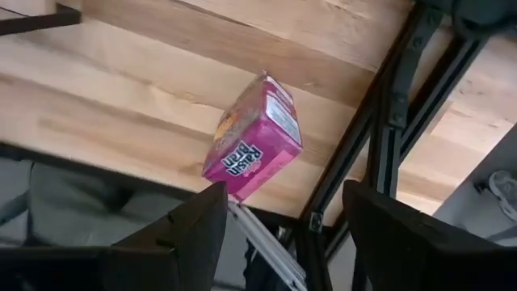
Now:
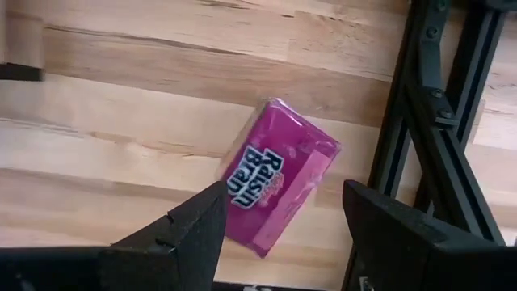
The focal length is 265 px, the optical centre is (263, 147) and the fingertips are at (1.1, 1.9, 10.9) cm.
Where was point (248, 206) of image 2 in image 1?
[236, 175]
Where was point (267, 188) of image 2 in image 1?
[249, 167]
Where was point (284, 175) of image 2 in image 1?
[261, 162]
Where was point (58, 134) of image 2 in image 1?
[94, 68]
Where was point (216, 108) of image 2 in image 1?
[223, 69]
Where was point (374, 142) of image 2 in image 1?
[349, 119]
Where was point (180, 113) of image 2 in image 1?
[194, 68]
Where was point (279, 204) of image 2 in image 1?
[255, 177]
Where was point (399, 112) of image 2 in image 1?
[371, 104]
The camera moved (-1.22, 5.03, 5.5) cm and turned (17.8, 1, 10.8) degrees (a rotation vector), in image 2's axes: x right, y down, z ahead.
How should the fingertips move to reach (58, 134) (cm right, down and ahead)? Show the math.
Same point in image 1: (94, 68)
Lens distortion: small
Without the rotation = (94, 68) rotated by (-17.8, -1, -10.8) degrees = (88, 184)
Disparity in y = 184 - 134 = 50 px
Pixels from centre = 184 - 147 = 37 px
Depth = (focal length * move down - pixels from centre * move ahead) / disparity = (265 * 5.03 - 37 * 5.5) / 50 = (1332.95 - 203.5) / 50 = 1129.45 / 50 = 22.6 cm
Right of the camera: about -17.8 cm
Down from the camera: about -1.1 cm
Offset = (right, down, depth) - fingertips = (-17.8, -1.1, 22.6) - (1.1, 1.9, 10.9) = (-18.9, -3.0, 11.7) cm
Would closing now pinch that exact spot? no
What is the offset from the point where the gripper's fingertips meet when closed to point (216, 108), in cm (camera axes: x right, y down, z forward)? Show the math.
Same point in image 1: (223, 69)
Lens distortion: small
Without the rotation = (223, 69) rotated by (-17.8, -1, -10.8) degrees = (214, 162)
Disparity in y = 162 - 108 = 54 px
Pixels from centre = 162 - 147 = 15 px
Depth = (focal length * move down - pixels from centre * move ahead) / disparity = (265 * 5.03 - 15 * 5.5) / 54 = (1332.95 - 82.5) / 54 = 1250.45 / 54 = 23.2 cm
Right of the camera = (x - centre x) * depth / focal length = (216 - 263) * 23.2 / 265 = -4.1 cm
Down from the camera = (y - centre y) * depth / focal length = (108 - 147) * 23.2 / 265 = -3.4 cm
Offset = (right, down, depth) - fingertips = (-4.1, -3.4, 23.2) - (1.1, 1.9, 10.9) = (-5.2, -5.3, 12.3) cm
Would closing now pinch that exact spot? no
